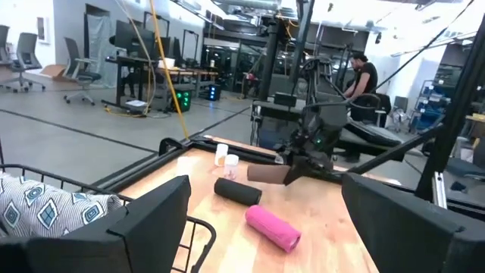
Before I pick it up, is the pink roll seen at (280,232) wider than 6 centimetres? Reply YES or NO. NO
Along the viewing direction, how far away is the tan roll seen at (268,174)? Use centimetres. ~60.8 centimetres
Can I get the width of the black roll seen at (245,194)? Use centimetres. ~3.9 centimetres
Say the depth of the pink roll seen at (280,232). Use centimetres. ~41.9 centimetres
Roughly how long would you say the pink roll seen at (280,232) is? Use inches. ~4.2 inches
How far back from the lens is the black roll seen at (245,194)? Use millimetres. ~534 millimetres
